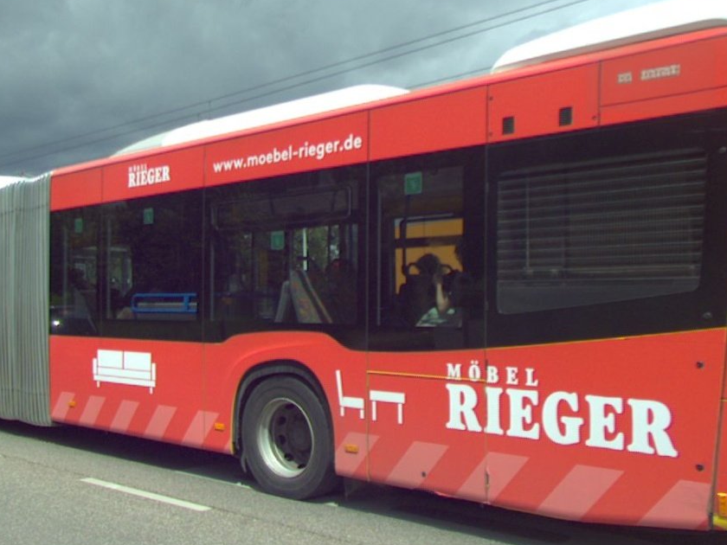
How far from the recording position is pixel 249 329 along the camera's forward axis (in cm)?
661

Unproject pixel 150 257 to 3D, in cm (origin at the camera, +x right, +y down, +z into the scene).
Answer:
(-270, -19, 1066)

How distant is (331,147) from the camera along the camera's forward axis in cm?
613

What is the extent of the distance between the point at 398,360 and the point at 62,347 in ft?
13.4

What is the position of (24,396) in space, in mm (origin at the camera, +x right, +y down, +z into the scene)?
(-3646, 1300, 8837)

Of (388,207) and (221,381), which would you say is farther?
(388,207)

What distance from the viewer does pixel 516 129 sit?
5229 millimetres

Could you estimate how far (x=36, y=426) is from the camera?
865 centimetres

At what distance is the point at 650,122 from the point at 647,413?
4.76 feet

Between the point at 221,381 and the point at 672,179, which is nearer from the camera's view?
the point at 672,179

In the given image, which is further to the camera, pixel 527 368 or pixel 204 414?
pixel 204 414

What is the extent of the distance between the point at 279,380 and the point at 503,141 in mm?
2395

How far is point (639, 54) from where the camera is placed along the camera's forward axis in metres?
4.86

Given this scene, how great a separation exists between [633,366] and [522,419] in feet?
2.31

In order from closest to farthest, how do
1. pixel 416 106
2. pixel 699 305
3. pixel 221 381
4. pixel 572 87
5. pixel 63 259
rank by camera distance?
pixel 699 305 → pixel 572 87 → pixel 416 106 → pixel 221 381 → pixel 63 259

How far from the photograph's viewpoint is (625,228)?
194 inches

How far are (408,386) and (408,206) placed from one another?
3191mm

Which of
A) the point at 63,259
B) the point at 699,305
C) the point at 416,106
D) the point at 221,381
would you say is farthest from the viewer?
the point at 63,259

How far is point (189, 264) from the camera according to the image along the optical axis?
1079cm

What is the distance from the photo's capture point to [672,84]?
190 inches

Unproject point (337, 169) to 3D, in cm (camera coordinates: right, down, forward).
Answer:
(-20, -70, 611)

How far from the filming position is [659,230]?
16.0 feet

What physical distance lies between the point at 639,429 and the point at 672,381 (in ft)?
1.01
